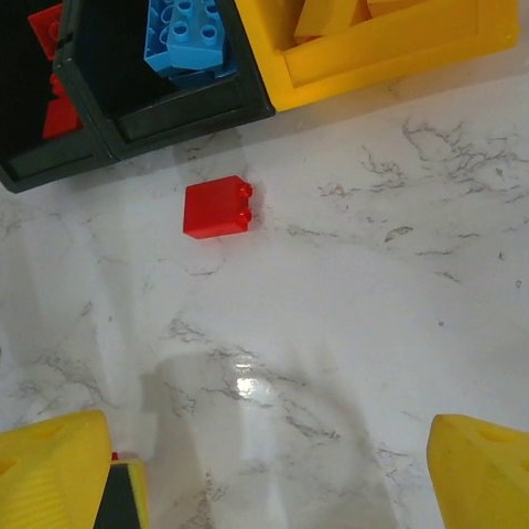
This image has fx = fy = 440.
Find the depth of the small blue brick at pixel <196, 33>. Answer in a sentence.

The distance between the lens and the small blue brick at pixel <196, 33> is 24.1cm.

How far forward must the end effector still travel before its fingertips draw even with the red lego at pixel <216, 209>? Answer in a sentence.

The axial distance from the jaws to the red lego at pixel <216, 209> is 18.2cm.

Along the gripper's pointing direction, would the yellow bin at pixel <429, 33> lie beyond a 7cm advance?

yes

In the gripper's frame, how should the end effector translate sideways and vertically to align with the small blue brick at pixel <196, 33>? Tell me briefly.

It's 4.2cm to the left and 9.0cm up.

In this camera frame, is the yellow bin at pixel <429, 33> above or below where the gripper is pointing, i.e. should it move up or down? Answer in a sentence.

To be aimed dead at the yellow bin at pixel <429, 33>, I should move in my camera view up.

